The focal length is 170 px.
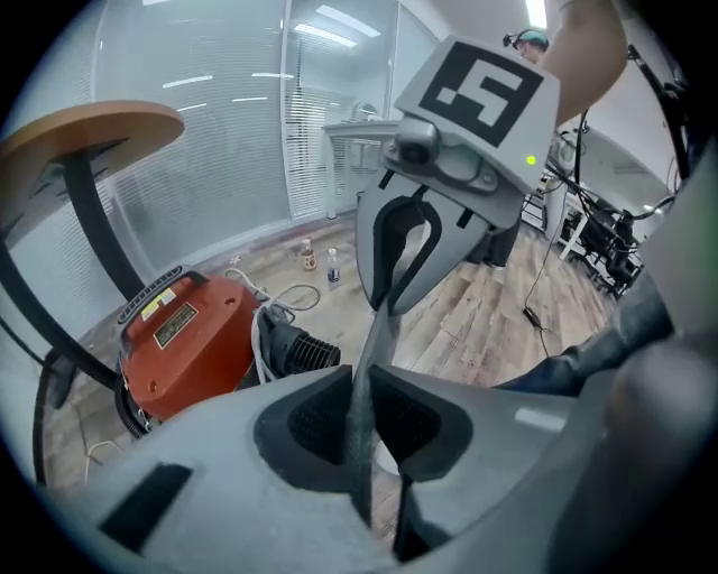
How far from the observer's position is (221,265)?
2.920 feet

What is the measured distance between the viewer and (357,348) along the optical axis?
59.3 centimetres

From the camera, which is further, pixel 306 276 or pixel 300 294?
pixel 306 276

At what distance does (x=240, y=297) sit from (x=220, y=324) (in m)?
0.04

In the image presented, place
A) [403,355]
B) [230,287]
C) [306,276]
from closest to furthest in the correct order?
[230,287]
[403,355]
[306,276]

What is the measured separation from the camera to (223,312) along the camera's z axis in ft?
0.50

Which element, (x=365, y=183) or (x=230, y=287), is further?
(x=365, y=183)

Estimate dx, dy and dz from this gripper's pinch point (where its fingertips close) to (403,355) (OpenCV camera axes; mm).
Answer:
(153, 215, 472)

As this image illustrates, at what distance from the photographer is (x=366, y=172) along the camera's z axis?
1.51m

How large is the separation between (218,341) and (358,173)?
5.650ft

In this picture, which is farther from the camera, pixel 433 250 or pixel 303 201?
pixel 303 201

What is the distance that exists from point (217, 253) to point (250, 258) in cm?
30.6

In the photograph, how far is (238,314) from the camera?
0.16 meters

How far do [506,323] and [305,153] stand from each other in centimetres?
166.0

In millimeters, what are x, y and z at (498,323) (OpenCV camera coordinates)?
(698, 204, 698)

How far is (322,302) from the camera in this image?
738 mm

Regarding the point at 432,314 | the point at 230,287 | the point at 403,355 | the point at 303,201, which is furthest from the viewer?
the point at 303,201

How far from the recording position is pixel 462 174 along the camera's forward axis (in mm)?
82

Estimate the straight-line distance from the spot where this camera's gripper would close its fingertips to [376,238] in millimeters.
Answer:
91

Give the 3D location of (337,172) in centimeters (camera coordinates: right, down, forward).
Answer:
(-18.8, -94.2, 128.3)

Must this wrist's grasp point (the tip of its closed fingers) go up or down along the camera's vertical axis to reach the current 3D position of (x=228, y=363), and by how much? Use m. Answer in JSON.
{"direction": "down", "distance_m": 0.029}

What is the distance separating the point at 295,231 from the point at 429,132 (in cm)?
131.7

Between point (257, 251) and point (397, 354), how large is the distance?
40.42 inches

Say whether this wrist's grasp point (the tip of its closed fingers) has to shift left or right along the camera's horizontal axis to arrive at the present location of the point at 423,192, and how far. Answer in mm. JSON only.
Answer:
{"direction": "right", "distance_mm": 39}

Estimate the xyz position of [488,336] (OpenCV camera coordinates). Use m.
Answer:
(0.587, 0.246, 0.643)

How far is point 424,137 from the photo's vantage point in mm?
72

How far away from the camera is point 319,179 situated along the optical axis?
123.5 centimetres
